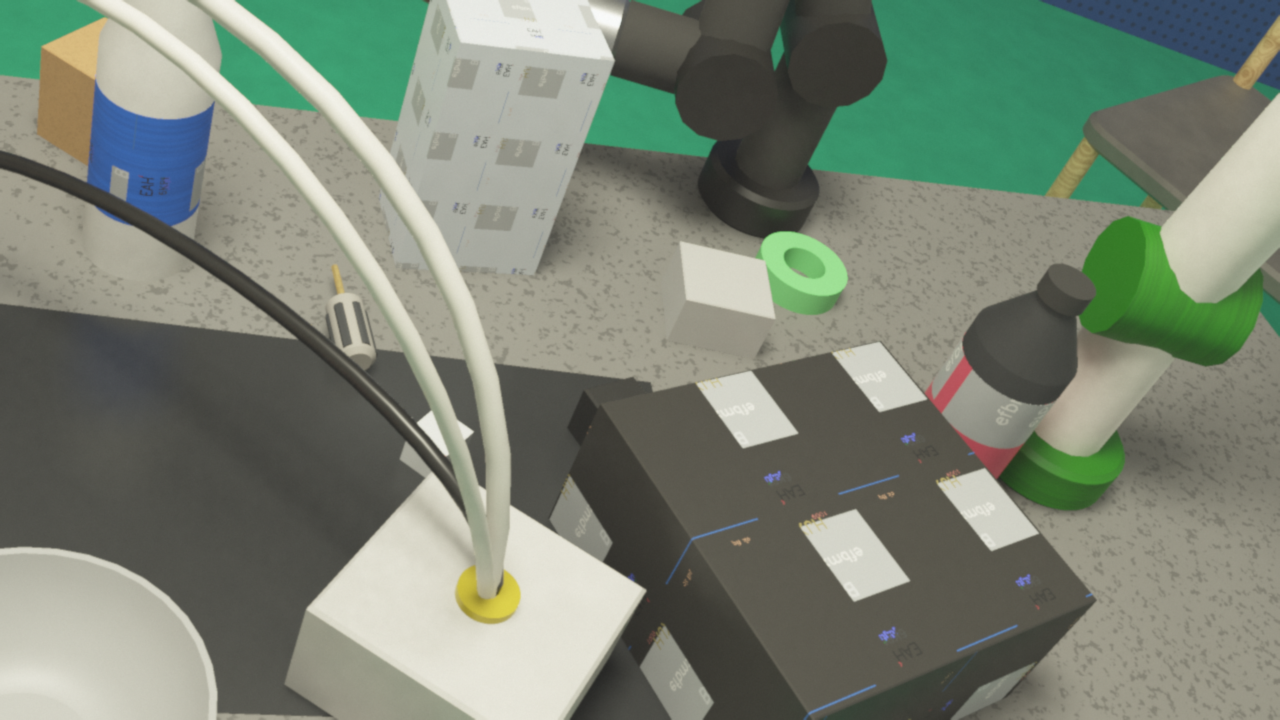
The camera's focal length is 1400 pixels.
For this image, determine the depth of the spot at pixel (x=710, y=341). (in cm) Somewhere near 90.9 cm.
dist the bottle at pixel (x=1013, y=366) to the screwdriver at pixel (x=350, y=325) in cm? My estimate is 37.8 cm.
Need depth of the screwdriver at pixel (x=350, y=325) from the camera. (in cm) Somewhere near 79.2 cm.
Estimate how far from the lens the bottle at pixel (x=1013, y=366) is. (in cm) That's 80.3 cm.
